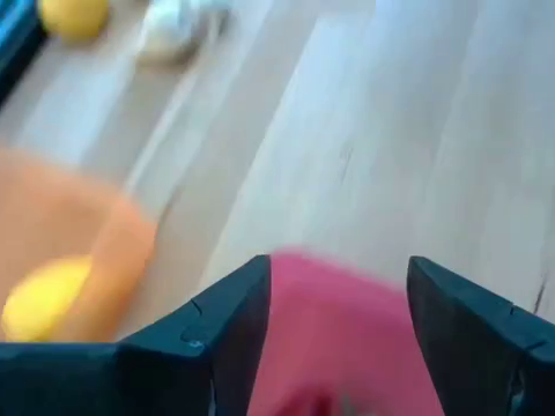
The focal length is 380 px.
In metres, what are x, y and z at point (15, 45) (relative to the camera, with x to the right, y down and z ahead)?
(-0.237, -0.147, 0.357)

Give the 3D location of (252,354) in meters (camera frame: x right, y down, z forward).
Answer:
(-0.006, 0.035, 0.090)

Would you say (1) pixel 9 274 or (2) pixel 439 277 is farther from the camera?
(1) pixel 9 274

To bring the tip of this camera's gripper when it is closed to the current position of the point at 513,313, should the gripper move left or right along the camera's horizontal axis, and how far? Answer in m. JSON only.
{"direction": "right", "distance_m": 0.028}

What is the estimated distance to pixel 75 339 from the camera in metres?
0.25

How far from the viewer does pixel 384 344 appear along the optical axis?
257 mm

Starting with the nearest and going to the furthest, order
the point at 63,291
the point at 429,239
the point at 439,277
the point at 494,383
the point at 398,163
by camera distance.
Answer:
the point at 494,383, the point at 439,277, the point at 63,291, the point at 429,239, the point at 398,163

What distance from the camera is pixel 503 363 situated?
59 mm

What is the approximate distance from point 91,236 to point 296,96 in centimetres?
20.5

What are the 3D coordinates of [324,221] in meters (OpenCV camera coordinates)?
(0.037, 0.010, 0.292)

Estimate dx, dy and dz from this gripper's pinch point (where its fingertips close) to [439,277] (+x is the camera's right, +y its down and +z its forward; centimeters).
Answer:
(2.1, -0.3, -2.0)

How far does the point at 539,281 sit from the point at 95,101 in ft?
1.30

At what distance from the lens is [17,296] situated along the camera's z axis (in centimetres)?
25.5

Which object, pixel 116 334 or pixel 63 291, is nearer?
pixel 63 291

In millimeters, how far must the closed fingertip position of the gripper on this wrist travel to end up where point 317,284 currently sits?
173

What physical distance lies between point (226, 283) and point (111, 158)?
280 mm

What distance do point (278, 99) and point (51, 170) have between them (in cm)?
20.2

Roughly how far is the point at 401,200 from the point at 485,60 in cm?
15.7

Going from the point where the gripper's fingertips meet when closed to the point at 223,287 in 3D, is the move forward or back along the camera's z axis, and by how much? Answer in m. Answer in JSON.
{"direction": "back", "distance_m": 0.023}

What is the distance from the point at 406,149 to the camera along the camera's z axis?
303 mm

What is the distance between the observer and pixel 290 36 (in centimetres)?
35.1

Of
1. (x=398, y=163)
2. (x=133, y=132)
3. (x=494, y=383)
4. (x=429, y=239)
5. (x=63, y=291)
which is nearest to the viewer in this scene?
(x=494, y=383)

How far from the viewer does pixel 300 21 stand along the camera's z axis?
1.169 ft

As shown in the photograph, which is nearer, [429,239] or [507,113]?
[429,239]

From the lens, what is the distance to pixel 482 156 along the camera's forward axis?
29.4cm

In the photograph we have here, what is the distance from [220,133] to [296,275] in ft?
0.46

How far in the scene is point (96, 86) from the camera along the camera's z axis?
35.6cm
